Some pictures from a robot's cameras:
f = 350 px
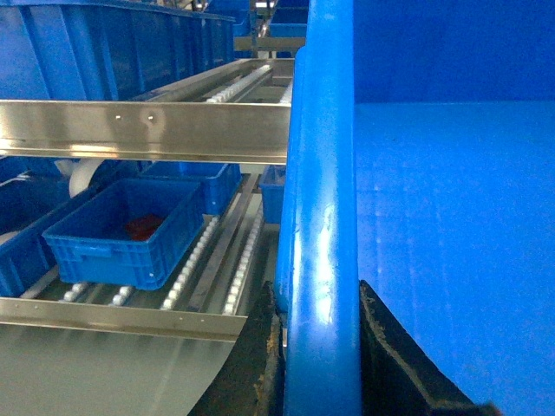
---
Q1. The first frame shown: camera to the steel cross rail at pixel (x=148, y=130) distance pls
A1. Approximately 547 mm.

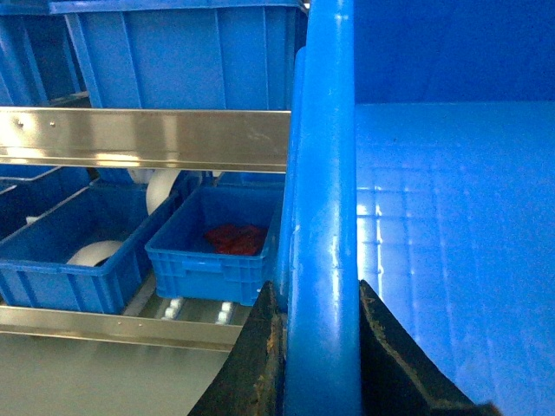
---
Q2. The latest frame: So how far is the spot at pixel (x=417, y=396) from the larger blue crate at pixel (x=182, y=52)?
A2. Approximately 543 mm.

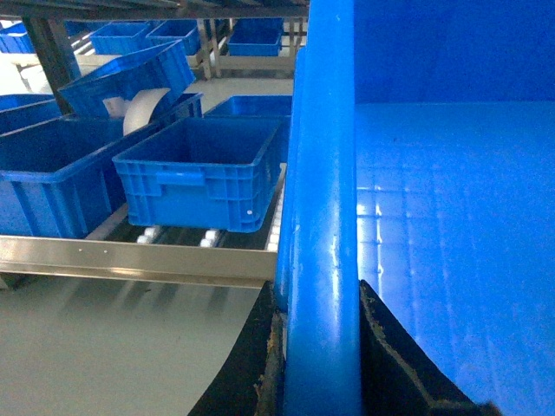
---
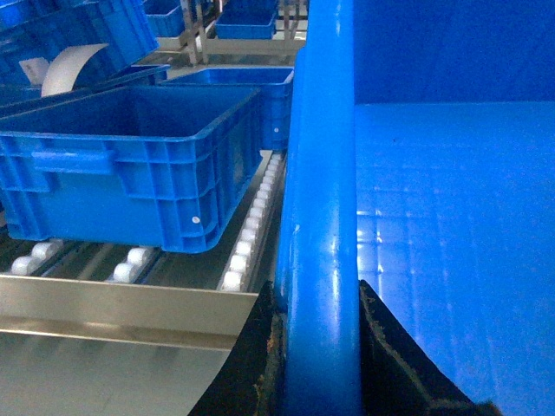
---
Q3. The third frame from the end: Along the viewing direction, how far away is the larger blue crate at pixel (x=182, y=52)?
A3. Approximately 502 mm.

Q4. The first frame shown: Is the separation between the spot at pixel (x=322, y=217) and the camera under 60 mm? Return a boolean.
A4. False

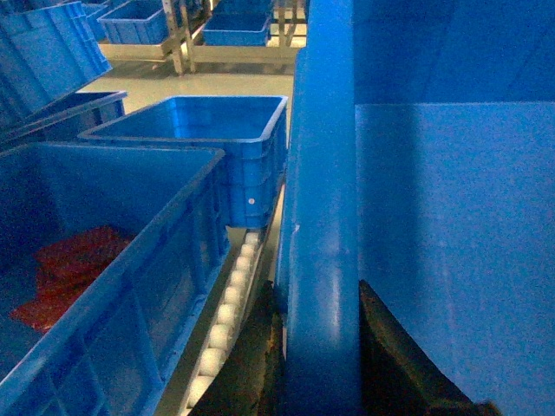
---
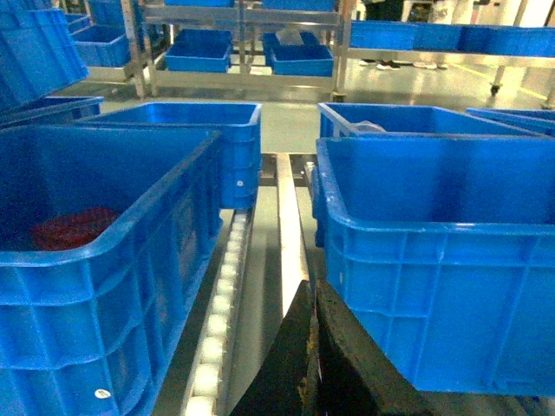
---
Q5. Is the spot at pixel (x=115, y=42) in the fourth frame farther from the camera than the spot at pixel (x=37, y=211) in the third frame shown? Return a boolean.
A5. True

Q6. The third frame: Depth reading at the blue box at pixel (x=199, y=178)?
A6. Approximately 686 mm.

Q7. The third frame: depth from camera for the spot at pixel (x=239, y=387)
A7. Approximately 62 mm.

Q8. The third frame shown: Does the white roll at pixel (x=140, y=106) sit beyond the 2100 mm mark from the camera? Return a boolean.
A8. False

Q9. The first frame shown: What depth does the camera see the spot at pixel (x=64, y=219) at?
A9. Approximately 1056 mm.

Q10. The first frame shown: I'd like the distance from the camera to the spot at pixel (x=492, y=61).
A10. Approximately 263 mm.

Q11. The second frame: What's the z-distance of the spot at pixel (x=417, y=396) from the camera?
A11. Approximately 61 mm.

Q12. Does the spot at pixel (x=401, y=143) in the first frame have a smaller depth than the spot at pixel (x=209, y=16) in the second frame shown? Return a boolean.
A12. True

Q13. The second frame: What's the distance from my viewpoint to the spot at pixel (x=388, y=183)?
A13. Approximately 262 mm.

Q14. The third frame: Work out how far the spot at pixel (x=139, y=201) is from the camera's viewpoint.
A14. Approximately 755 mm.

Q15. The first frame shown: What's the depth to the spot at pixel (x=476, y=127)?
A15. Approximately 281 mm.

